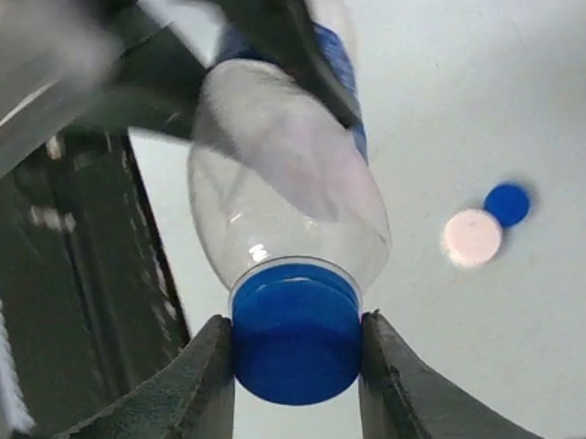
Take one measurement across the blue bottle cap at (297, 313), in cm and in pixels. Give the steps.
True span ≈ 3.3 cm
Edges: (294, 405), (299, 259)
Span in pixels = √((299 − 294)² + (405 − 259)²) = 146 px
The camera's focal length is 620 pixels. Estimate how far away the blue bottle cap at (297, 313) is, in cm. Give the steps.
Depth = focal length × true span / span in pixels = 620 × 3.3 / 146 = 14.0 cm
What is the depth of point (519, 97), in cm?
46.3
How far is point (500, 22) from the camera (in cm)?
48.0
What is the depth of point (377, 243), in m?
0.165
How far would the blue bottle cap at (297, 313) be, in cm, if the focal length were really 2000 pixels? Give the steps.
Depth = focal length × true span / span in pixels = 2000 × 3.3 / 146 = 45.2 cm
